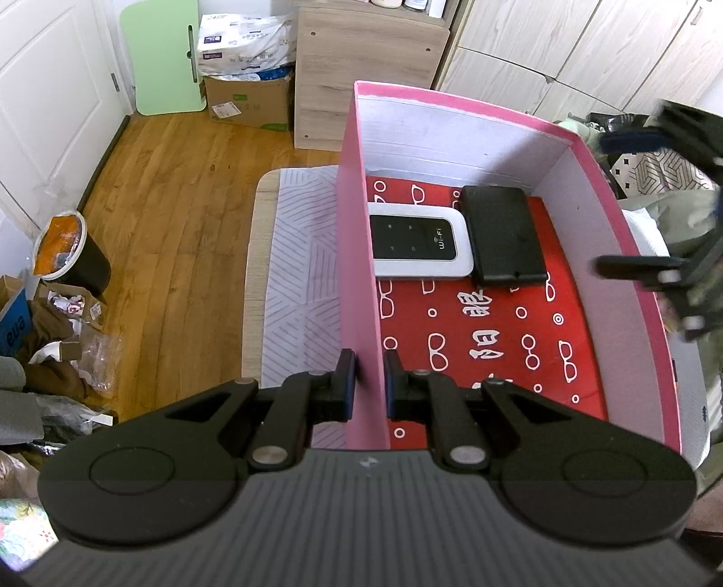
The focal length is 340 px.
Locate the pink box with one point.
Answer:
[357,253]

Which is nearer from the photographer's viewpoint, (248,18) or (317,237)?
(317,237)

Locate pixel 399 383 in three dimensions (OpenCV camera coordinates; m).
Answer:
(0.013, 0.032, 0.100)

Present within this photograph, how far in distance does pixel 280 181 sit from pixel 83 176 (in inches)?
46.33

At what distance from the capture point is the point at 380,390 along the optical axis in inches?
4.44

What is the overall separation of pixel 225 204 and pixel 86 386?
0.725m

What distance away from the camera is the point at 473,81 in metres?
0.893

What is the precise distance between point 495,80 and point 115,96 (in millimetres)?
1456

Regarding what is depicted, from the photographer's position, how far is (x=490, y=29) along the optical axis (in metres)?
0.711

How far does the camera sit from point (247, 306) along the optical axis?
24.6 centimetres

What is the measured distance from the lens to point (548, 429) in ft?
0.200

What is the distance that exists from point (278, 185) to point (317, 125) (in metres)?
0.954

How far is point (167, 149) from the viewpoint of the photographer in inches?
43.86

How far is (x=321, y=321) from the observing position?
0.243m

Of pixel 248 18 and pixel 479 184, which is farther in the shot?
pixel 248 18

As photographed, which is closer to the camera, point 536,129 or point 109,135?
point 536,129

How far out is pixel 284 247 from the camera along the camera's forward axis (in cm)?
26.5

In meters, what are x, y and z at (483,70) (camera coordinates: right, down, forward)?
(0.387, -0.643, 0.847)
